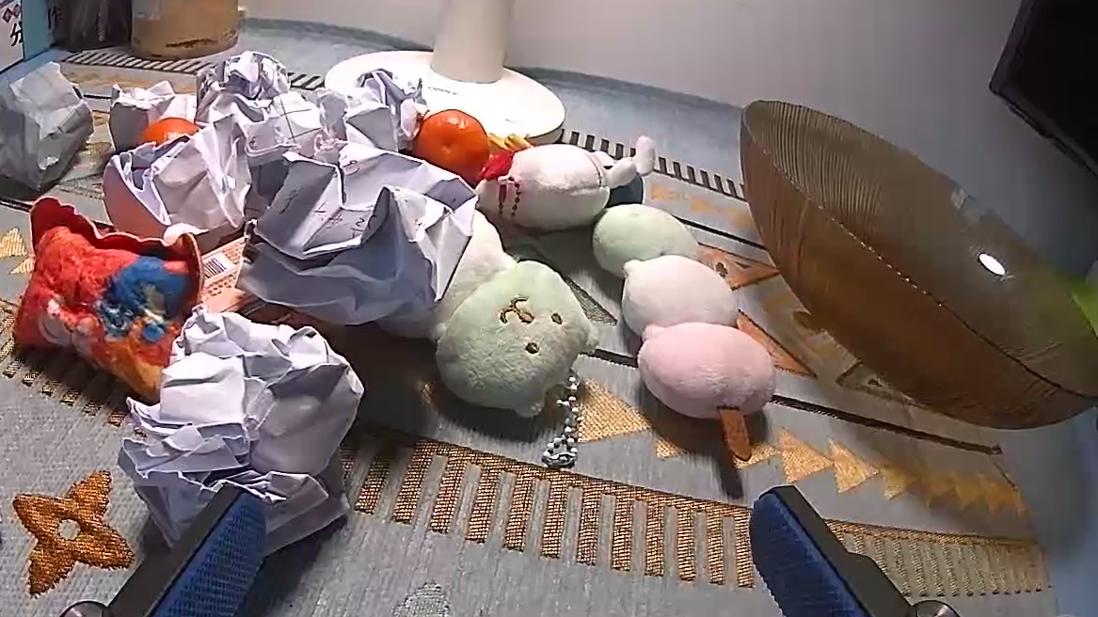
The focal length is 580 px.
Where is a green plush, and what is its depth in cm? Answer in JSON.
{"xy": [509, 343], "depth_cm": 17.5}
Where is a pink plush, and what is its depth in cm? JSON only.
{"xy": [697, 370], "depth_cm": 18.6}
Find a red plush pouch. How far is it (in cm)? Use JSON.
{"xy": [112, 297], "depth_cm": 14.8}
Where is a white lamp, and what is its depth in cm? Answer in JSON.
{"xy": [468, 76], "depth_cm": 37.0}
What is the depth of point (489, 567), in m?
0.15
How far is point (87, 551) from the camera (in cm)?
11.7
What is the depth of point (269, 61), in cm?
24.5
